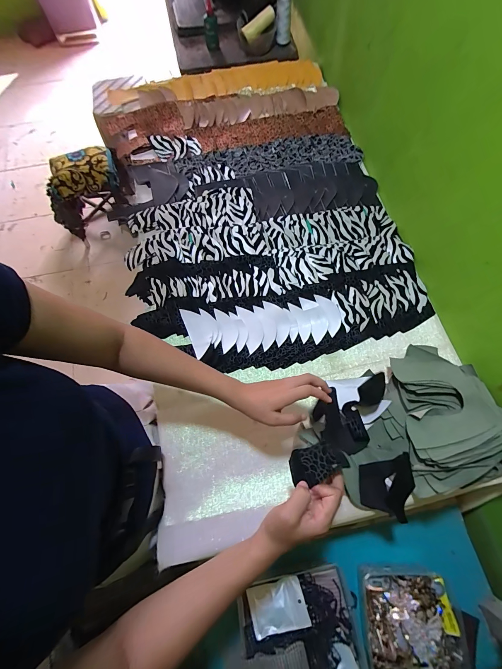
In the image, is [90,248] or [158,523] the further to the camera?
[90,248]

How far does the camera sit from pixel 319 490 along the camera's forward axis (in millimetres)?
333

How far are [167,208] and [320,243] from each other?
381 millimetres

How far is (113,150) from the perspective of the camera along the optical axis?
1.466m

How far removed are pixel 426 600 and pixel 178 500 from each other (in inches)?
18.44

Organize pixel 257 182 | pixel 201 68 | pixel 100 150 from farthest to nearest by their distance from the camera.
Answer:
pixel 100 150 > pixel 201 68 > pixel 257 182

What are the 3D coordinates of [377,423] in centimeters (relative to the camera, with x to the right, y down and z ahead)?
(23.2, 16.3, 51.5)

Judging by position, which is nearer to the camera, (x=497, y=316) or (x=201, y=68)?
(x=497, y=316)

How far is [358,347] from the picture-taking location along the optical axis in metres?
0.583

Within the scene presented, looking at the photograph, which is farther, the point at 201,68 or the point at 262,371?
the point at 201,68

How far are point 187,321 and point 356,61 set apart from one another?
815mm

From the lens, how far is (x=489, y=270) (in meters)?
0.470

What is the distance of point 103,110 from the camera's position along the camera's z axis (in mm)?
1428

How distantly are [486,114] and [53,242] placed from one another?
76.94 inches

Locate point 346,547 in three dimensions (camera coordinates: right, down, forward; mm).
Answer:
(193, 433, 571)

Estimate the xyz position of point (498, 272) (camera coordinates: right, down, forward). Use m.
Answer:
(0.402, -0.100, 0.457)

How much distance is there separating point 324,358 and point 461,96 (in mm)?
477

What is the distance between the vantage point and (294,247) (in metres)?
0.653

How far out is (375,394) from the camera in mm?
498

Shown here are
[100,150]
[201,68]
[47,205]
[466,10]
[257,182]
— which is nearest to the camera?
[466,10]

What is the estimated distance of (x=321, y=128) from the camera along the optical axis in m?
0.813

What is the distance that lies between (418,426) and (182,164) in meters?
0.821

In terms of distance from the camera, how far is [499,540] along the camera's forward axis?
0.555m
